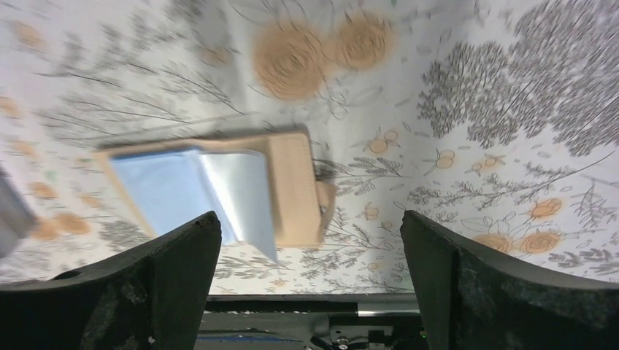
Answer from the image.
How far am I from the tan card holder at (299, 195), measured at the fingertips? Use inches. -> That's about 3.7 inches.
